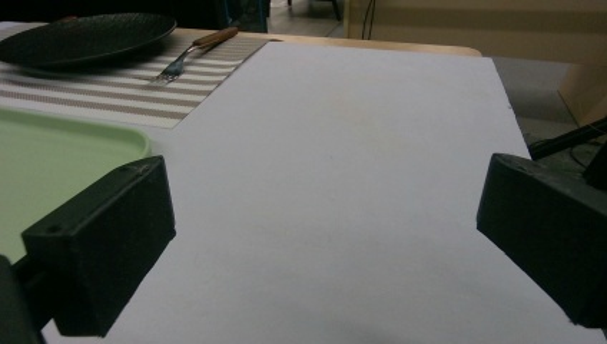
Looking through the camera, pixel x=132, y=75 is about 34.7 cm away.
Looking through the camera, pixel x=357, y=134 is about 24.3 cm away.
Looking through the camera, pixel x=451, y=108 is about 27.0 cm away.
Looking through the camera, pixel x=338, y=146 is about 23.1 cm away.
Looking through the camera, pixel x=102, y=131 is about 23.7 cm away.
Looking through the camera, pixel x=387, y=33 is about 142.8 cm away.
